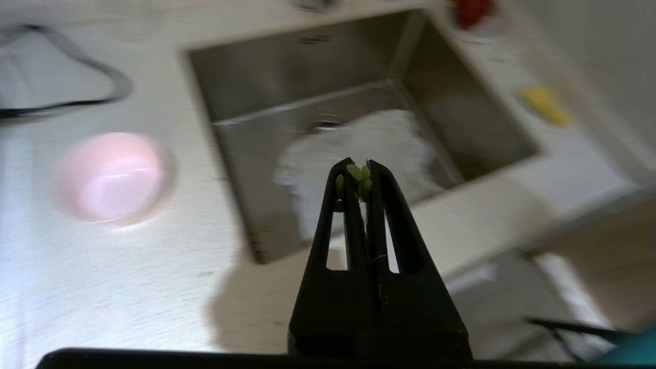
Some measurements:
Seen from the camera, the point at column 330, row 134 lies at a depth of 759 mm.
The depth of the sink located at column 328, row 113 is 805 mm.
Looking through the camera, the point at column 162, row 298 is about 377 mm away.
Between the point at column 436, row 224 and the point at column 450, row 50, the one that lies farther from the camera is the point at column 450, row 50.
